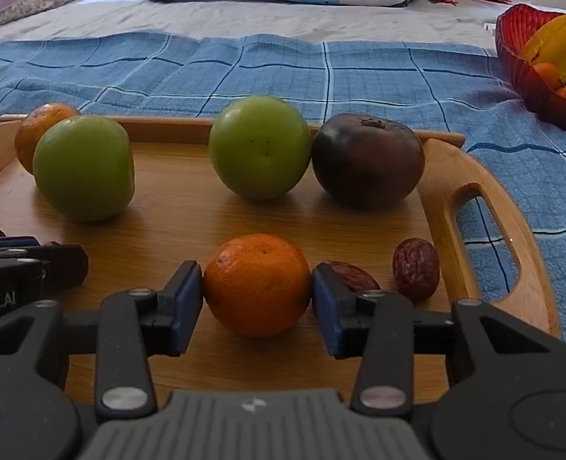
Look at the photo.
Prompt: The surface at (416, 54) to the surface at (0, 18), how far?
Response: 1101 millimeters

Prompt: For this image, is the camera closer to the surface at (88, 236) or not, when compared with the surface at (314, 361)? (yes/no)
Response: no

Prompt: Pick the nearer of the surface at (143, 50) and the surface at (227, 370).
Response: the surface at (227, 370)

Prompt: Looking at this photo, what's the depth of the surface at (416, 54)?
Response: 510 millimeters

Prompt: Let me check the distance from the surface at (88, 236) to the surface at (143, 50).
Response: 377 millimeters

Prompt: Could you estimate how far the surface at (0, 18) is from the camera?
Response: 934 millimeters

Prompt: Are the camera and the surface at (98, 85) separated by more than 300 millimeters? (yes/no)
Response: yes

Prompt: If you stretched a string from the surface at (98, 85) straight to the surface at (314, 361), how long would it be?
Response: 373 millimeters

